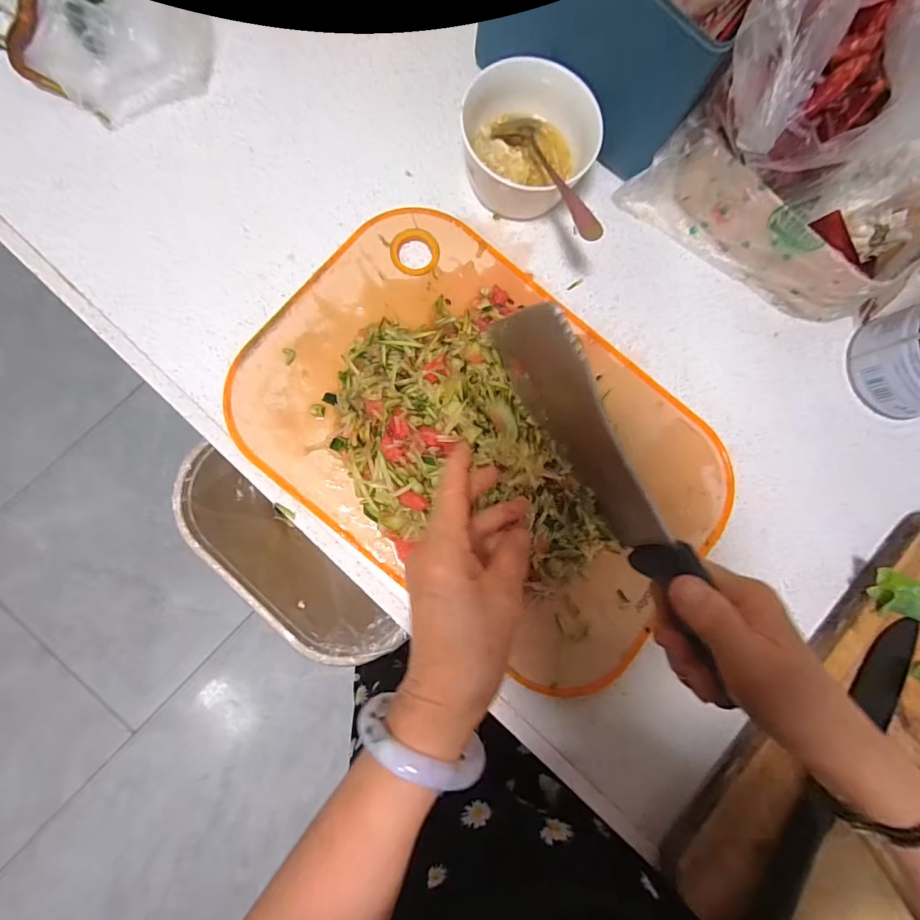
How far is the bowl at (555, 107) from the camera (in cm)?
38.7
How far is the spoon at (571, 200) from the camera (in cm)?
36.4
